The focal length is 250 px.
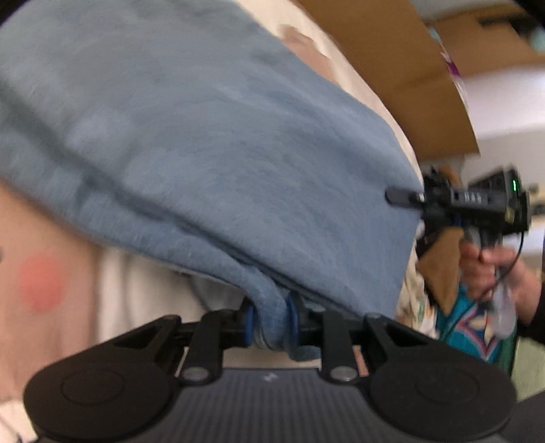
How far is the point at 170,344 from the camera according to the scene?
74 millimetres

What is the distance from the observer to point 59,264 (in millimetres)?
114

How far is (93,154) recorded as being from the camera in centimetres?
11.0

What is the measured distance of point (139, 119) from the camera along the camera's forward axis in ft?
0.427

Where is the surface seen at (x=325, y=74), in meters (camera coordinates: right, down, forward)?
(0.090, -0.281, 0.356)

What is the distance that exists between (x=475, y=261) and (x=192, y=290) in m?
0.332

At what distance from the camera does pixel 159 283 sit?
0.535 feet

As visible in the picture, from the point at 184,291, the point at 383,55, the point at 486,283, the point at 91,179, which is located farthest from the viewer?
the point at 383,55

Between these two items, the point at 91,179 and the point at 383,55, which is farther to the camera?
the point at 383,55

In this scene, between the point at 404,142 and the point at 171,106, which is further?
the point at 404,142

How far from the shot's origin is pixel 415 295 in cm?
42.8

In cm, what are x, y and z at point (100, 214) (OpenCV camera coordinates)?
(-9.4, -1.4, 11.5)

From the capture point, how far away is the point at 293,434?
0.038 metres

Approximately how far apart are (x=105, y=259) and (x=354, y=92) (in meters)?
0.508

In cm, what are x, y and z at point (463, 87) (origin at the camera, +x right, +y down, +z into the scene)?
(60.1, -47.8, 50.8)

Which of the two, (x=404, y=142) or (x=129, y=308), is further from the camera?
(x=404, y=142)

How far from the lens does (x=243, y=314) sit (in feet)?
0.336

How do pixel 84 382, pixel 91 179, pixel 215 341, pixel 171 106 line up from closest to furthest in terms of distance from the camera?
1. pixel 84 382
2. pixel 215 341
3. pixel 91 179
4. pixel 171 106

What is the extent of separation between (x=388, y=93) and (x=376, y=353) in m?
0.699

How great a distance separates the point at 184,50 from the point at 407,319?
1.664 feet

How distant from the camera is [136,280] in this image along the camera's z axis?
0.152 metres

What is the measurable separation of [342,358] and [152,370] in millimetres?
52

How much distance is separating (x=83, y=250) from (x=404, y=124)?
2.541 ft
